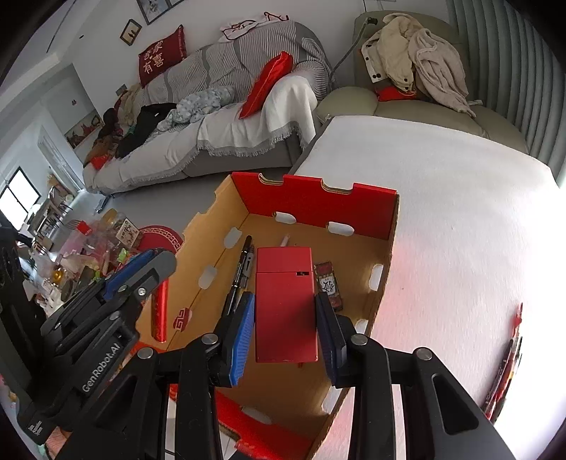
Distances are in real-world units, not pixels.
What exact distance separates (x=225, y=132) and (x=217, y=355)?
3.601 ft

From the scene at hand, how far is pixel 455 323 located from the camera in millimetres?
182

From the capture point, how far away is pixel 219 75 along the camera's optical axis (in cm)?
116.6

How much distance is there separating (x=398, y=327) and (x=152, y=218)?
1.554 metres

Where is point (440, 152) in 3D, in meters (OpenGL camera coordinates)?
(0.333, 0.190, -0.351)

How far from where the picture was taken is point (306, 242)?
30.2 cm

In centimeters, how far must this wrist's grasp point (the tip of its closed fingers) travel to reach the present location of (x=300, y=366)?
12.8

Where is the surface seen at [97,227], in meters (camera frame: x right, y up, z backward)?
(-0.694, 0.050, -0.585)

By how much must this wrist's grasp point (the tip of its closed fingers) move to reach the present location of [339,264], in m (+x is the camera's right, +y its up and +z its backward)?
(0.069, 0.007, -0.141)

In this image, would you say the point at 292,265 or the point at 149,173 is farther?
the point at 149,173

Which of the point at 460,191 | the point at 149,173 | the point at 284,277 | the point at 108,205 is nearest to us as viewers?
the point at 284,277

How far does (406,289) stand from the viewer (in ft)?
0.747

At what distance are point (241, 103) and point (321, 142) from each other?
89.1cm

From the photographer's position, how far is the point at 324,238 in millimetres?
300

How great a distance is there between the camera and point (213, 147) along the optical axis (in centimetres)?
102.3

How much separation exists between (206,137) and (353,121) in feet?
2.689

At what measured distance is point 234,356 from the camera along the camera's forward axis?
7.1 centimetres

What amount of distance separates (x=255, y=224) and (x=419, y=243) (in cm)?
25.0

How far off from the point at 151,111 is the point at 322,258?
1908 millimetres

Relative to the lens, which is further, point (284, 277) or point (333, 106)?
point (333, 106)

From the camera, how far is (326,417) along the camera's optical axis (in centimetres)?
16.7

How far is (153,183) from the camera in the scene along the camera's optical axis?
1.411 m

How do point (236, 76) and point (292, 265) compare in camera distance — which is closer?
point (292, 265)

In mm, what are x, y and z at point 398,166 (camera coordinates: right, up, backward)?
(214, 140, -354)

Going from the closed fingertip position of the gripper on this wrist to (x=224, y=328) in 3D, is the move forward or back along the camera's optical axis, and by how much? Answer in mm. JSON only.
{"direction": "back", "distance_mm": 44}

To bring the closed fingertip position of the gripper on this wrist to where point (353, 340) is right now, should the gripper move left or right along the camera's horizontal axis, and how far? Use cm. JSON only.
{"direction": "right", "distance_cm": 2.5}

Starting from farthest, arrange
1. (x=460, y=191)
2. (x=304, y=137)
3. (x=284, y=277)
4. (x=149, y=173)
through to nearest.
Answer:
1. (x=149, y=173)
2. (x=304, y=137)
3. (x=460, y=191)
4. (x=284, y=277)
